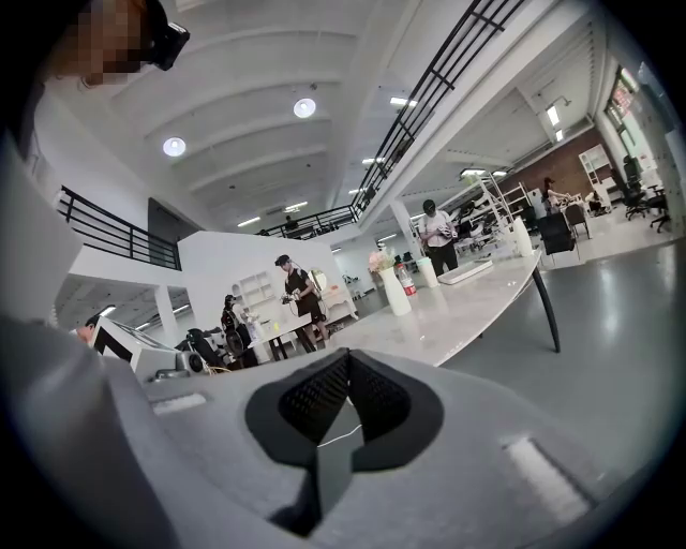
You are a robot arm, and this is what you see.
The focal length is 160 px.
pixel <344, 125> range from camera (metres)	4.38
pixel <377, 341> range from camera (metres)	0.58
the vase at <396, 293> range from camera (metres)	0.76
pixel <332, 262> range from camera (metres)	4.22
pixel <310, 233> range from camera (metres)	6.23
